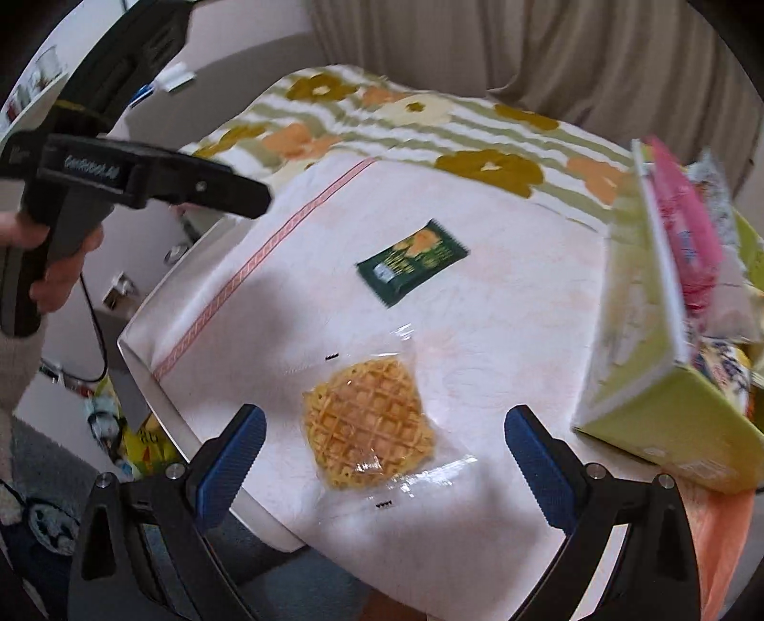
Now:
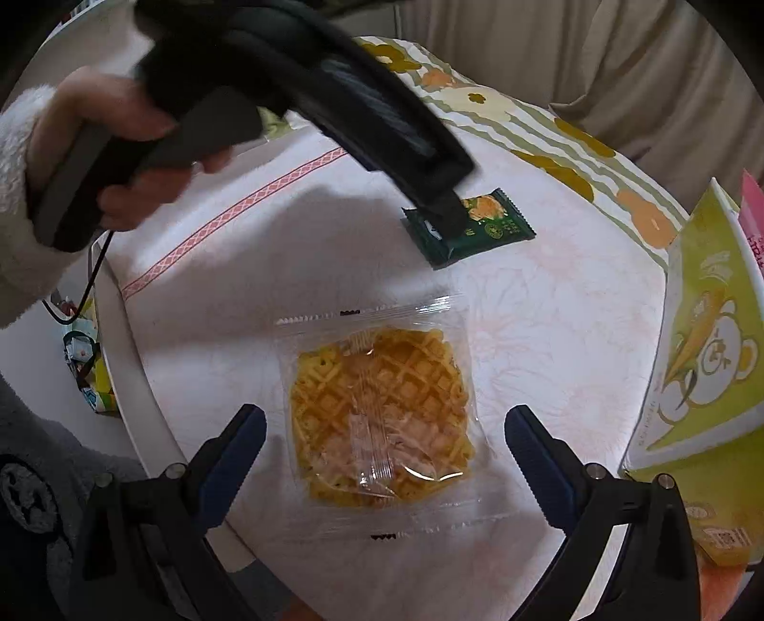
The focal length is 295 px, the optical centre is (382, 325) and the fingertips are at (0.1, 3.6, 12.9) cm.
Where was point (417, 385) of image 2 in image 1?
[384, 398]
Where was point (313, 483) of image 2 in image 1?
[329, 476]
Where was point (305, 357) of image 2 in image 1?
[307, 395]
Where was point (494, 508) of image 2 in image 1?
[459, 472]
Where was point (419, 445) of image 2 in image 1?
[391, 437]
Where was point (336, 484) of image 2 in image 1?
[345, 474]
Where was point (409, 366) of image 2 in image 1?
[376, 386]
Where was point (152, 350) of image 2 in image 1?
[194, 415]
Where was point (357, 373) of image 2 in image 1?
[343, 398]
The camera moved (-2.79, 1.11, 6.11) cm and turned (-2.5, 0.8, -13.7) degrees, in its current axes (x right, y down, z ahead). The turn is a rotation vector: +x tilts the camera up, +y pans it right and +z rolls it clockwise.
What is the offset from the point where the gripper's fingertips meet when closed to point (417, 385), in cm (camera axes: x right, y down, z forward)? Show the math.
Match in image 1: (384, 398)
Lens distortion: small
Corrected for the turn = (384, 398) rotated by (2.5, -0.8, 13.7) degrees = (364, 383)
Disparity in x = 364 - 417 = -53 px
Pixels from centre = 364 - 382 = -18 px
Depth = (focal length * move right - pixels from centre * move ahead) / disparity = (295 * (-2.79) - (-18) * 6.11) / (-53) = (-823.05 - (-109.98)) / (-53) = -713.07 / (-53) = 13.5 cm
Right of the camera = (x - centre x) * depth / focal length = (417 - 382) * 13.5 / 295 = 1.6 cm
Down from the camera = (y - centre y) * depth / focal length = (385 - 325) * 13.5 / 295 = 2.7 cm
From the fingertips = (right, down, depth) - fingertips = (1.6, 2.7, 13.5) - (0.1, 3.6, 12.9) = (1.5, -0.9, 0.6) cm
If I closed now, would that point be between the fingertips? maybe
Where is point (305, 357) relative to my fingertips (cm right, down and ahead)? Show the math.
Match in image 1: (307, 395)
Lens distortion: too large to triangulate
Depth by eye: about 14.6 cm
Right of the camera = (x - centre x) * depth / focal length = (305 - 382) * 14.6 / 295 = -3.8 cm
Down from the camera = (y - centre y) * depth / focal length = (357 - 325) * 14.6 / 295 = 1.6 cm
From the fingertips = (right, down, depth) - fingertips = (-3.8, 1.6, 14.6) - (0.1, 3.6, 12.9) = (-3.9, -2.0, 1.7) cm
If I closed now, would that point be between the fingertips? no
